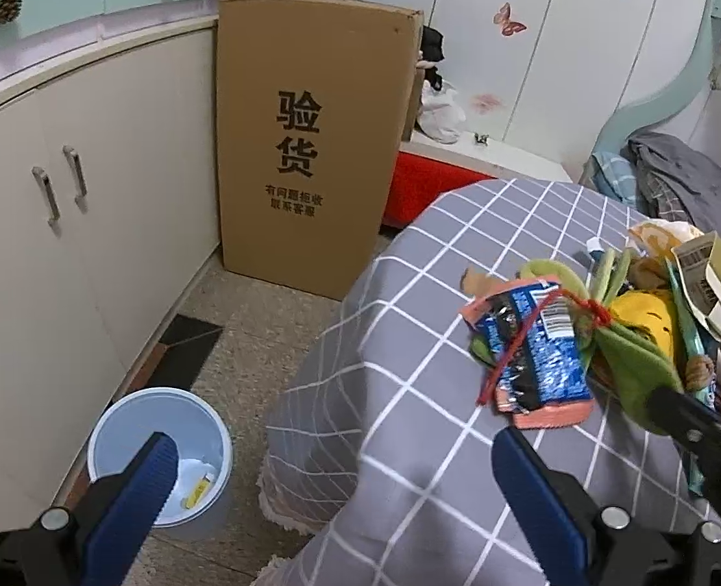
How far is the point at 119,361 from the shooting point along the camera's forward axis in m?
0.772

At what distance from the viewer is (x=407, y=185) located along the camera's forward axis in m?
1.299

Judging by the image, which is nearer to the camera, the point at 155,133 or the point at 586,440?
the point at 586,440

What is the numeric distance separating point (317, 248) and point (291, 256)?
8.9 centimetres

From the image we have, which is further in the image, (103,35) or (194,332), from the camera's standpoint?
(194,332)

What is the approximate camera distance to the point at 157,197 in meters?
0.782

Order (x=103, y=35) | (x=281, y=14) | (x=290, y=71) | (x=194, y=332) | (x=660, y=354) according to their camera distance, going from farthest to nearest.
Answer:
(x=194, y=332) → (x=290, y=71) → (x=281, y=14) → (x=103, y=35) → (x=660, y=354)

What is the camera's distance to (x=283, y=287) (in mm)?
1206

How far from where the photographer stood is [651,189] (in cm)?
103.5

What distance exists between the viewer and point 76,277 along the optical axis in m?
0.575

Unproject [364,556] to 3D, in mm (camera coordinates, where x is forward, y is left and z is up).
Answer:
(129, -3, -100)

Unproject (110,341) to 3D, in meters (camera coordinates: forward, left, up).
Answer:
(0.724, 0.529, -0.095)

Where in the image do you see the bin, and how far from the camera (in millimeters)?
[124, 435], 598 millimeters

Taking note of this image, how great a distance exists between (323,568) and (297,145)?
2.962 feet

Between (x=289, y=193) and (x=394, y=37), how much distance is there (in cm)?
47.9

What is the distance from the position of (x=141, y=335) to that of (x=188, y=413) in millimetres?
328

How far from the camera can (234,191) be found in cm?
101.9

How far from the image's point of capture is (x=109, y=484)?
0.235 ft
